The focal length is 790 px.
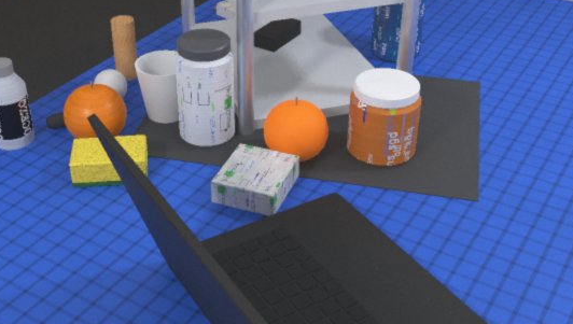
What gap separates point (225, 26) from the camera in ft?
4.12

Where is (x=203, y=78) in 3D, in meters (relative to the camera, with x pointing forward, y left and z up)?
(0.926, 0.098, 0.099)

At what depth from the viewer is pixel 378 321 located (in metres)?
0.73

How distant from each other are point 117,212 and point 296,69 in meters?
0.38

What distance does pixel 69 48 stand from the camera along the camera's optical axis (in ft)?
9.30

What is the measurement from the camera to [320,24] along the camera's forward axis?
126.6cm

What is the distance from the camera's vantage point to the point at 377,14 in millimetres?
1165

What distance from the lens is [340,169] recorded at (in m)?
0.95

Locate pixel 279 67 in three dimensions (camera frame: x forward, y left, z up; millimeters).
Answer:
(1141, 10, 137)

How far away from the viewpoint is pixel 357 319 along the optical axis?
735 mm

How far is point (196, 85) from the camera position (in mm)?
932

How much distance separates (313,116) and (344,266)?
208 millimetres

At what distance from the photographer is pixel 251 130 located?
101.4 cm

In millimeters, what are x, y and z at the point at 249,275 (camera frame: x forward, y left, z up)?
(779, 37, -111)

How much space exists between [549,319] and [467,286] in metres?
0.08

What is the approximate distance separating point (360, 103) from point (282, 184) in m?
0.14

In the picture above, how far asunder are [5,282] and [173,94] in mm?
338
